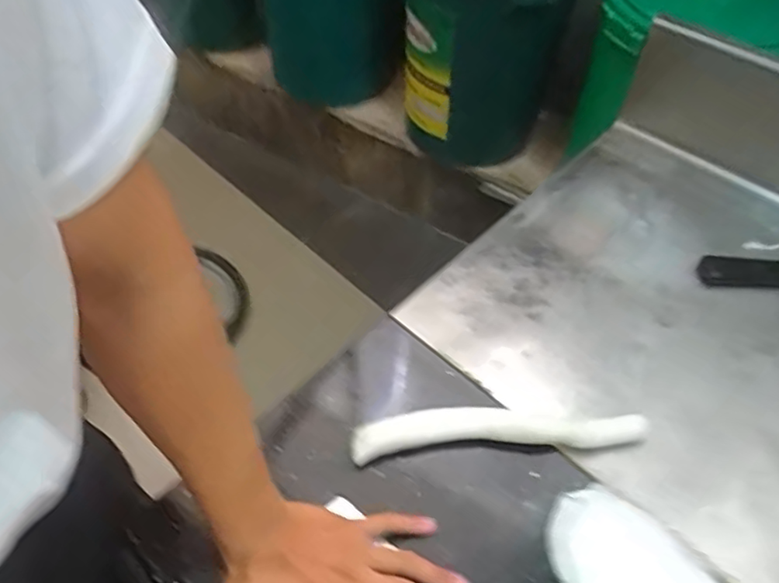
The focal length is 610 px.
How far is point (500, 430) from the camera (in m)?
0.537
